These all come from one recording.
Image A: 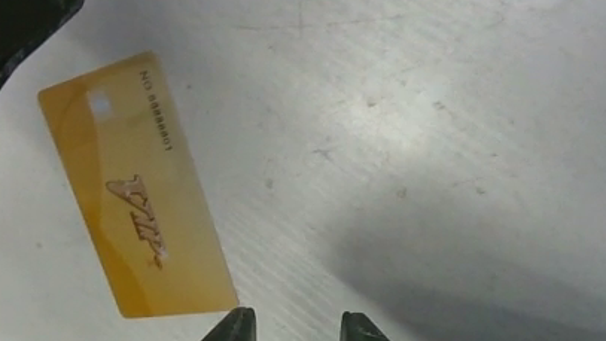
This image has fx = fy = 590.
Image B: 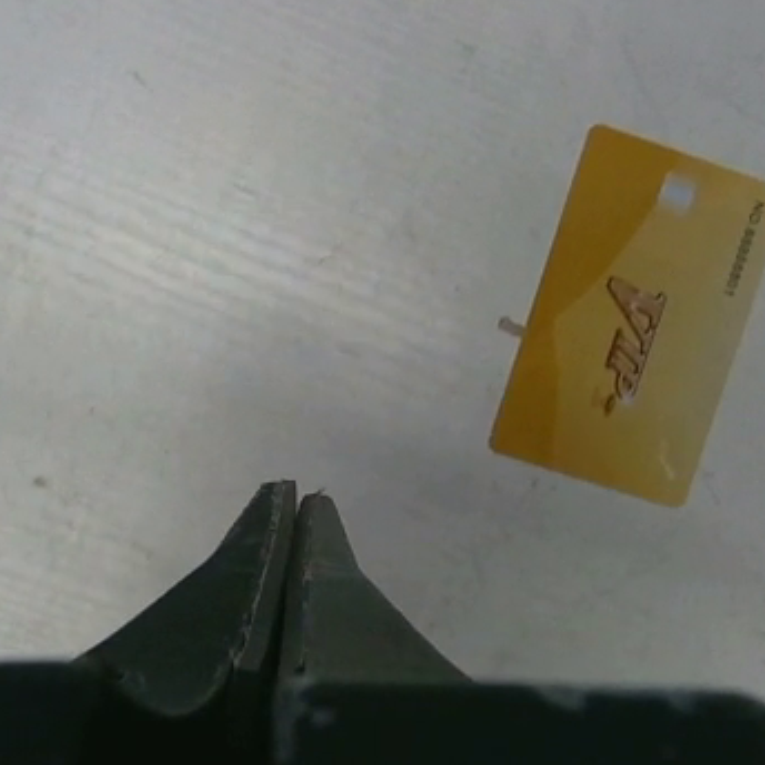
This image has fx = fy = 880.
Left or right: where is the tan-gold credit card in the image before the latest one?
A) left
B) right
A
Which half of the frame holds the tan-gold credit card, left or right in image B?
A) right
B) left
A
